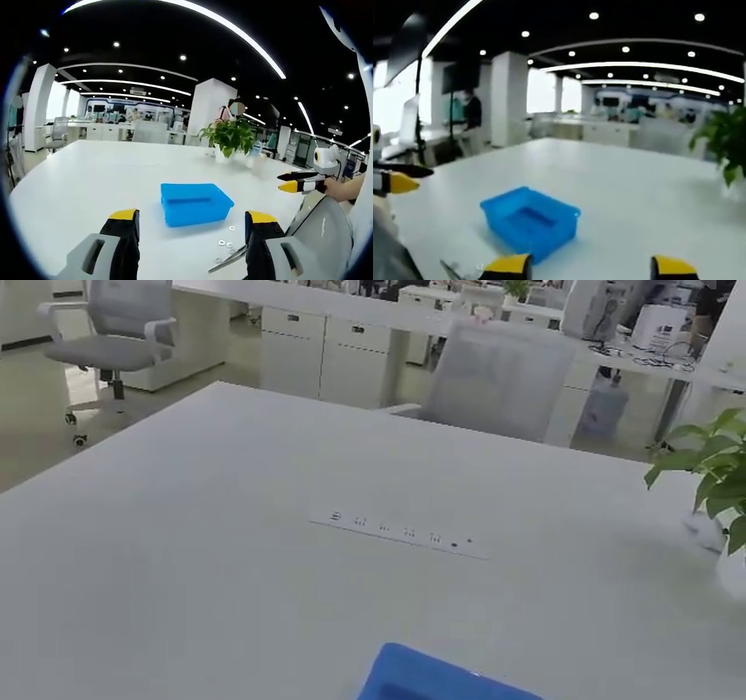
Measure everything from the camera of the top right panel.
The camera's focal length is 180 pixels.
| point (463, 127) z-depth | 2.244 meters. |
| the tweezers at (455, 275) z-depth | 0.195 meters. |
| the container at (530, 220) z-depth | 0.356 meters. |
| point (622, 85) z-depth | 4.980 meters. |
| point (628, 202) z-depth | 0.430 meters. |
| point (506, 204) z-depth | 0.374 meters. |
